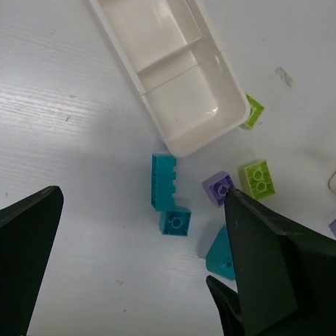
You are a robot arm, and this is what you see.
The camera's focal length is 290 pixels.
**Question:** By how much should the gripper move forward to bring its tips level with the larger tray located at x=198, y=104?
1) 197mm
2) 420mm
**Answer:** 1

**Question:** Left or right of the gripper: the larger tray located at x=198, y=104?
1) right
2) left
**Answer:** 1

